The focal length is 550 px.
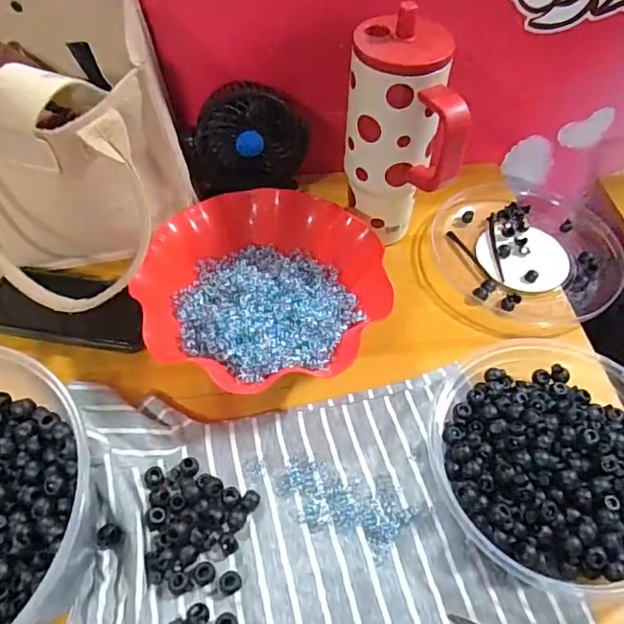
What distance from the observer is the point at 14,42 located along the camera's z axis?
1.659 feet

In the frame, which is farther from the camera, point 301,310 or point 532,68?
point 532,68

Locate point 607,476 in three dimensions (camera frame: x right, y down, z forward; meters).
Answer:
(0.225, 0.125, 0.414)

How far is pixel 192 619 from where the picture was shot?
0.374 metres

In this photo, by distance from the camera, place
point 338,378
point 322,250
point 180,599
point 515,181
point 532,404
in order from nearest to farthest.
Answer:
point 180,599, point 532,404, point 338,378, point 322,250, point 515,181

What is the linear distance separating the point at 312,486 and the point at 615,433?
0.252 metres

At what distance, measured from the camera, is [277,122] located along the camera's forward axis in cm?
55.3

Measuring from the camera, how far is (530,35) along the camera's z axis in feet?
1.861

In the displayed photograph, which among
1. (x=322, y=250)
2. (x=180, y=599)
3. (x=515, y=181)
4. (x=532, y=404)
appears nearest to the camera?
(x=180, y=599)

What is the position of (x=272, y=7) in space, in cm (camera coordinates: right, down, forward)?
(-4.1, -31.6, 56.1)

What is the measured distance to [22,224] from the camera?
0.484 meters

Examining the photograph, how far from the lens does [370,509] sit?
427mm

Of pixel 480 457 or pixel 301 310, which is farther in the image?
pixel 301 310

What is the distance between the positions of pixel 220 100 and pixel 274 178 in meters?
0.096

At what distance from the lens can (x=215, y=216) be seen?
55.8 centimetres

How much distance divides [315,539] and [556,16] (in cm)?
55.3

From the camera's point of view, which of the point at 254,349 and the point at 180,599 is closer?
the point at 180,599

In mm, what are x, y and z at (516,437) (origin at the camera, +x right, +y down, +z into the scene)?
(161, 98, 427)

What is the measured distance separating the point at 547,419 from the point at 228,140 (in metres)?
0.400

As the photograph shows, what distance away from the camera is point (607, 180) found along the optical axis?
2.435ft

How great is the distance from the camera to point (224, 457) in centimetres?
45.2

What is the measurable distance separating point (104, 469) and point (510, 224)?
0.485 m

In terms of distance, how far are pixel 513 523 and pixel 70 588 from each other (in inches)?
12.52
